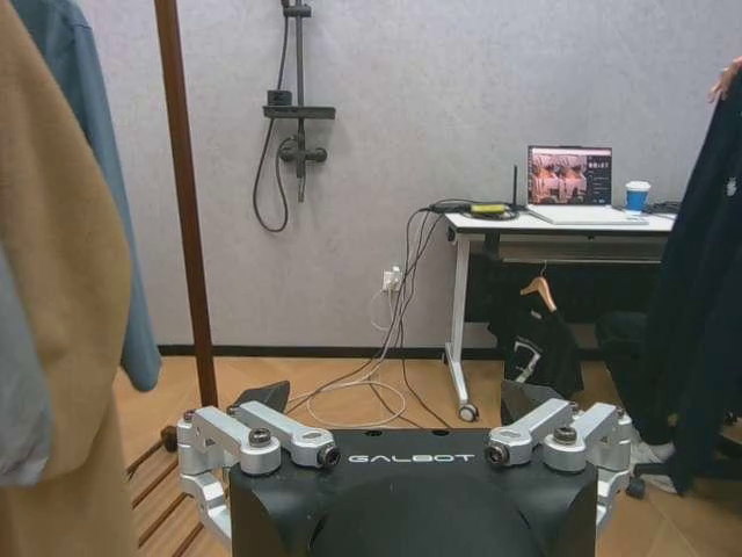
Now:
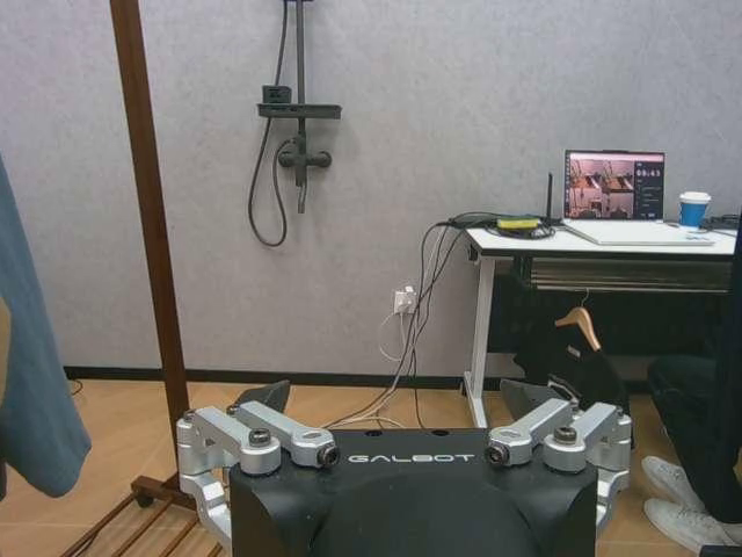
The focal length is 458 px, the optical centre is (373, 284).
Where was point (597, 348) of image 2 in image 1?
[554, 309]
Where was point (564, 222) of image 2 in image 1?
[527, 207]
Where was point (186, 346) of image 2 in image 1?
hidden
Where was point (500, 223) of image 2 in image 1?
[473, 208]
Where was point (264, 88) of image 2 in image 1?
[269, 92]
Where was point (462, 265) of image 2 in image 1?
[441, 246]
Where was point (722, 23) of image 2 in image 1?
[657, 39]
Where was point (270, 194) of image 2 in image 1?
[273, 185]
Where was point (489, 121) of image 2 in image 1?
[464, 121]
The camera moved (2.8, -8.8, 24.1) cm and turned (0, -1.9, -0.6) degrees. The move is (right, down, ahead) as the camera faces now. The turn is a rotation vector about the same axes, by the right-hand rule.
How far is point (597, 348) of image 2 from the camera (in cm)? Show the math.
Same point in image 1: (554, 309)
Lens distortion: small
Corrected for the turn = (554, 309) rotated by (0, 1.9, 0.6) degrees = (572, 311)
Parallax in y = 311 − 348 = -37 px
Pixels from centre = 311 − 284 = 27 px
Depth = (focal length × move down − pixels from centre × move ahead) ÷ parallax = (458 × (-8.8) − 27 × 24.1) ÷ (-37) = (-4030.4 − 650.7) ÷ (-37) = -4681.1 ÷ (-37) = 126.5 cm
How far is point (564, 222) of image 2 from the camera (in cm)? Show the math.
Same point in image 1: (527, 207)
Lens distortion: small
Corrected for the turn = (527, 207) rotated by (0, 1.9, 0.6) degrees = (545, 208)
Parallax in x = 545 − 564 = -19 px
Pixels from centre = 545 − 373 = 172 px
Depth = (focal length × move right − pixels from centre × move ahead) ÷ parallax = (458 × 2.8 − 172 × 24.1) ÷ (-19) = (1282.4 − 4145.2) ÷ (-19) = -2862.8 ÷ (-19) = 150.7 cm
